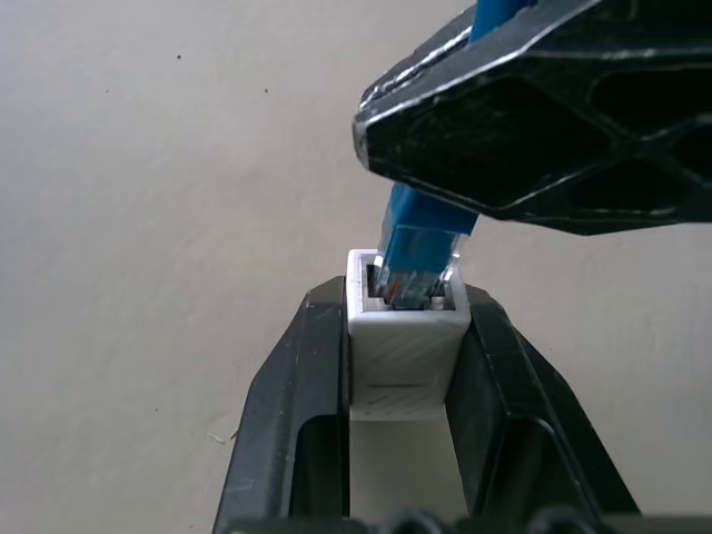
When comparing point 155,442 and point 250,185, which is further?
point 250,185

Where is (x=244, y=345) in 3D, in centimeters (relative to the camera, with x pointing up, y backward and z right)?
(-1.7, -9.9, -2.5)

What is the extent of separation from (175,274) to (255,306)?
0.067 feet

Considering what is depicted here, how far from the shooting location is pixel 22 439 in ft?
0.28

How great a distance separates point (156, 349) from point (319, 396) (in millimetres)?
53

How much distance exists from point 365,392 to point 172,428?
42mm

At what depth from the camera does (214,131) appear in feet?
0.40

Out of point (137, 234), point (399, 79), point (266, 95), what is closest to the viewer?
point (399, 79)

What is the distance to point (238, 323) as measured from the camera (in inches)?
3.98

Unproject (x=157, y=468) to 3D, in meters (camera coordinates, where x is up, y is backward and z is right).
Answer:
(-0.040, -0.087, -0.040)

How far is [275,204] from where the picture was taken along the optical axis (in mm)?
115

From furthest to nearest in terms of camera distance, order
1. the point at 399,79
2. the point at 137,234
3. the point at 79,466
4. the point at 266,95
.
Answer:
the point at 266,95, the point at 137,234, the point at 79,466, the point at 399,79

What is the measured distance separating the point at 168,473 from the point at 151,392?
1.7 cm

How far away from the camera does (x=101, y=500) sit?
8.3 centimetres

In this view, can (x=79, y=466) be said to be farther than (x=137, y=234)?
No

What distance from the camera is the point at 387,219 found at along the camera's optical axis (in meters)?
0.07

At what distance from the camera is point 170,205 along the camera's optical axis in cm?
11.0

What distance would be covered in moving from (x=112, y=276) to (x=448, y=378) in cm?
7.8

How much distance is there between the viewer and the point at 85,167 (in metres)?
0.11

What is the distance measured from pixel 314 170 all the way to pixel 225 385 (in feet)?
0.20

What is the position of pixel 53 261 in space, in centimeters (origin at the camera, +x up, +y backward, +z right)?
(0.1, -9.9, -6.9)

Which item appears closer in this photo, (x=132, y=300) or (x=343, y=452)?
(x=343, y=452)

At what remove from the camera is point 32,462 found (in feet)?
0.27
